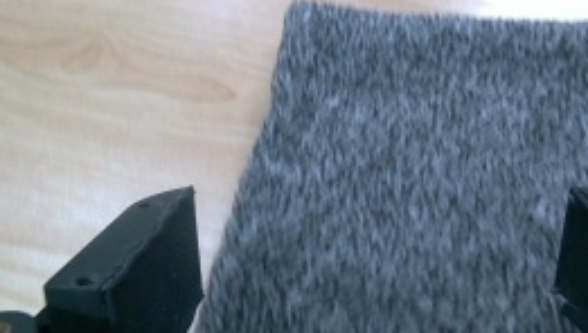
Prompt: For this image, determine the depth of the surface at (321,142). Tell me briefly.
Response: Close to 131 millimeters.

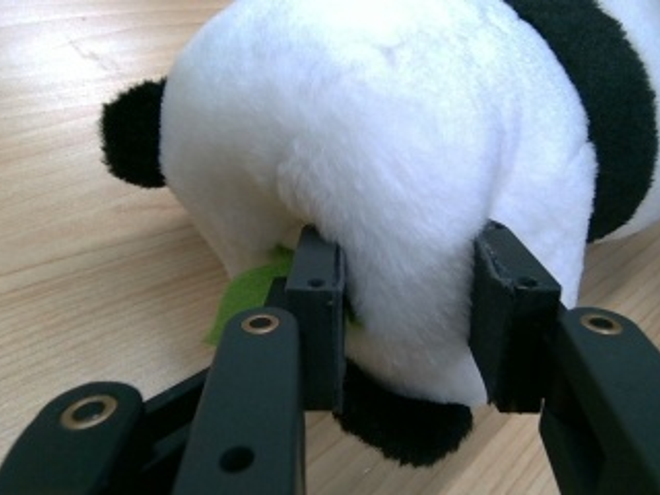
Prompt: For this image, determine the depth of the surface at (93,285). Tell me briefly.
Response: Close to 157 millimeters.

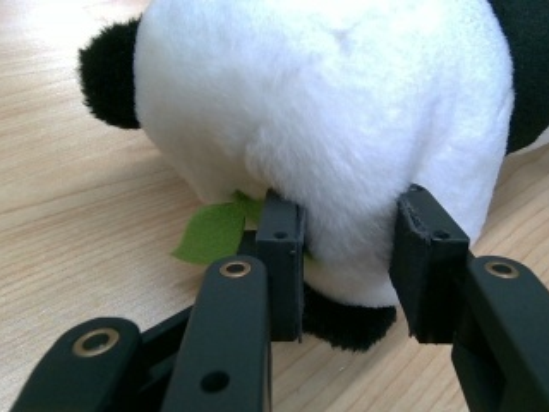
Prompt: For this image, determine the depth of the surface at (117,43). Tell me briefly.
Response: Close to 109 millimeters.

